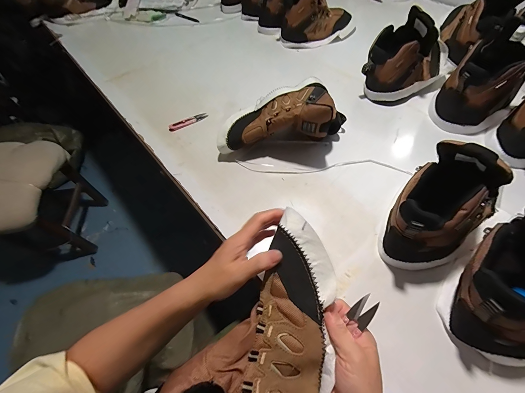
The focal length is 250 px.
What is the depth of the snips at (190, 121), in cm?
63.8
